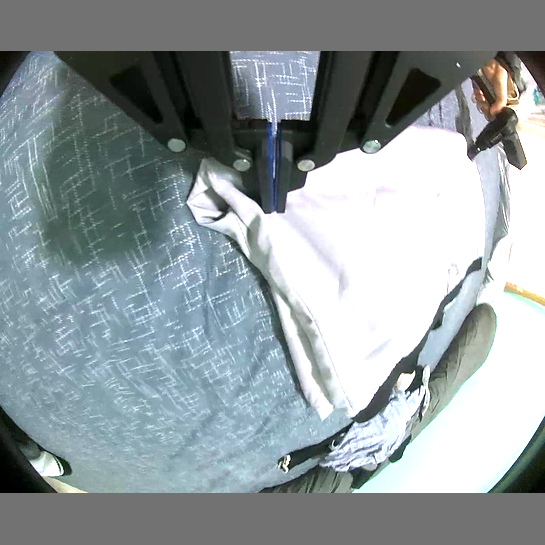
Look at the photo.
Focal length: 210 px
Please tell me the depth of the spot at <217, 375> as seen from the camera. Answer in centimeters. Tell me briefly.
Depth: 13.4 centimetres.
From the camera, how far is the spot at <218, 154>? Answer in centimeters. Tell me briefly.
Maybe 7.1 centimetres.
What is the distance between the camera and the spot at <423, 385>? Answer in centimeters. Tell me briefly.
The camera is 42.2 centimetres from the spot at <423, 385>.
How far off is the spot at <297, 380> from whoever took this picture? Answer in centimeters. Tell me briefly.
17.8 centimetres or so.
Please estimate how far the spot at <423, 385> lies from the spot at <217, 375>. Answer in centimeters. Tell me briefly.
The distance is about 64.5 centimetres.
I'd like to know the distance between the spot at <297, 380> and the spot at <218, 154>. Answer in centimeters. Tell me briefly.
Close to 19.6 centimetres.
